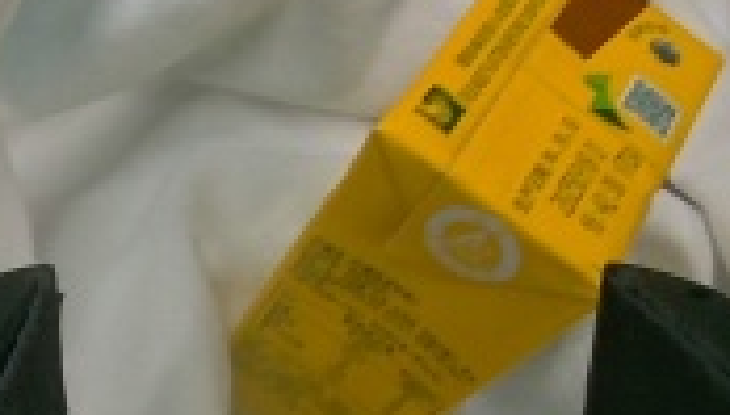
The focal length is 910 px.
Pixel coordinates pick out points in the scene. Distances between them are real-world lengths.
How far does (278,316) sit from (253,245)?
3.1 centimetres

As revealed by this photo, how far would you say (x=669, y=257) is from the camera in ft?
0.685

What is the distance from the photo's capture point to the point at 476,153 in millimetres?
131

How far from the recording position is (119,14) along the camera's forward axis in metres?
0.187

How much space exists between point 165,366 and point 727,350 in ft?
0.358

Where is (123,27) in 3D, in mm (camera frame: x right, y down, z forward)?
(-51, -38, 188)

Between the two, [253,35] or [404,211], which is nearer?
[404,211]

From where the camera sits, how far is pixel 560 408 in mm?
203

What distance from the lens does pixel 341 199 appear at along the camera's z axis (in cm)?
14.0

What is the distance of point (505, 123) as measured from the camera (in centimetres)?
13.6

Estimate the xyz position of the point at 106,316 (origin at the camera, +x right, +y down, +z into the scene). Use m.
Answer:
(-0.051, 0.021, 0.172)

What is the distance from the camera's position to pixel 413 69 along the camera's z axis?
0.728 feet

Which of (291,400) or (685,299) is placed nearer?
(685,299)

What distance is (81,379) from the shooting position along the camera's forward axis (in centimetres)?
16.4

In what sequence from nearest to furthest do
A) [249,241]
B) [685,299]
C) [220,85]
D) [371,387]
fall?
[685,299] < [371,387] < [249,241] < [220,85]

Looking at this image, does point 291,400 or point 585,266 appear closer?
point 585,266

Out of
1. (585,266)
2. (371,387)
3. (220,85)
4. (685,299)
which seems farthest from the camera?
(220,85)

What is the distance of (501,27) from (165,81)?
0.332ft

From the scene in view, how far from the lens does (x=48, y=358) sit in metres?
0.088

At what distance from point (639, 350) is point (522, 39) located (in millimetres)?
69

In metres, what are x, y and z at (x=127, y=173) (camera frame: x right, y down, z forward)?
(-0.057, -0.008, 0.212)

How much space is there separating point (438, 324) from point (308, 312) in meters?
0.026

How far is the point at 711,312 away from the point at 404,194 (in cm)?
5.1
